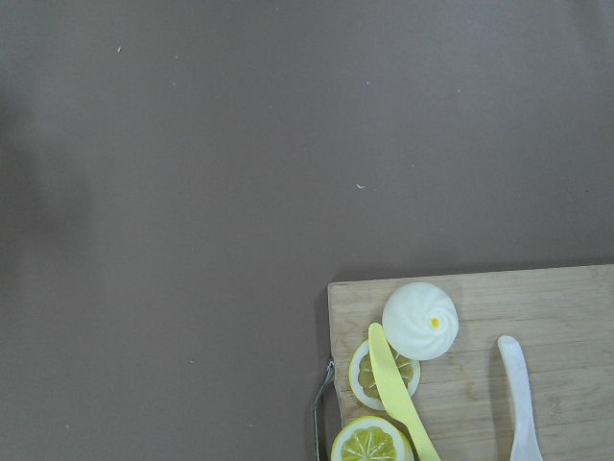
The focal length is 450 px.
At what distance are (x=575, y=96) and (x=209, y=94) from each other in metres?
0.34

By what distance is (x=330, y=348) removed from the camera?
371 millimetres

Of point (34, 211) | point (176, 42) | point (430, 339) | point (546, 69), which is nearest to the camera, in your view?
point (430, 339)

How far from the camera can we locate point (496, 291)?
1.249ft

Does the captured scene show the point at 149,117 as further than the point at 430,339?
Yes

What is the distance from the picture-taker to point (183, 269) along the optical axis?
36.1 centimetres

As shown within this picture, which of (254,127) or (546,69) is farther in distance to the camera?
(546,69)

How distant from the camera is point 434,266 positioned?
391 mm

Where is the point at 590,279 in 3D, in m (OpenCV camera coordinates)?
(0.250, 0.041, 0.394)

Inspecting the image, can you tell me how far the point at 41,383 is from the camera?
337 millimetres

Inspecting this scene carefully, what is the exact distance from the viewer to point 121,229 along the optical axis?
35.7cm

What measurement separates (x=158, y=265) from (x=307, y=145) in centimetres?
15.9

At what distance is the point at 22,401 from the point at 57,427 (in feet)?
0.11

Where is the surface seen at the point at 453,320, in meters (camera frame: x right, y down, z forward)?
(0.111, 0.066, 0.339)

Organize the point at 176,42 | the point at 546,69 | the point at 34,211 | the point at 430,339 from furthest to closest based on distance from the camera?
1. the point at 546,69
2. the point at 176,42
3. the point at 34,211
4. the point at 430,339

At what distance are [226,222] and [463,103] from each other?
24.2 centimetres

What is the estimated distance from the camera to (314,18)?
0.40 meters

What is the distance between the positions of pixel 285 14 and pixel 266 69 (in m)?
0.06

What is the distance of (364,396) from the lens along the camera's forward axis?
1.149 ft

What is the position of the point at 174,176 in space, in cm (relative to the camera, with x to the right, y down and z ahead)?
(-11.0, -4.7, 36.8)

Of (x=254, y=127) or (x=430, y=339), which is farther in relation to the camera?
(x=254, y=127)

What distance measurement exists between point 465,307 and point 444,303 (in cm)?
4.8

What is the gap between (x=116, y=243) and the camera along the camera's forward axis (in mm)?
356
